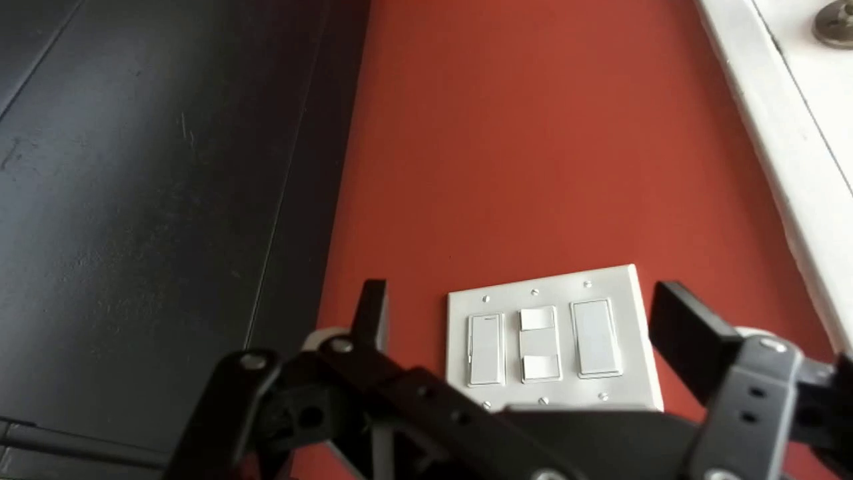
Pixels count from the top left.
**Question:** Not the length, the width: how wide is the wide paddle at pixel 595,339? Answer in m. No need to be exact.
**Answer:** 0.03 m

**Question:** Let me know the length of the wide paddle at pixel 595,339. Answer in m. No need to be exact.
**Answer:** 0.06 m

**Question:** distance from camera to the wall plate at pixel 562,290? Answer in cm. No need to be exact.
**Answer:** 42 cm

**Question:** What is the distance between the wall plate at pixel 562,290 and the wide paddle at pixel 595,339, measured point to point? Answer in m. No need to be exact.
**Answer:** 0.05 m

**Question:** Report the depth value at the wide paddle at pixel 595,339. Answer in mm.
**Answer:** 387 mm

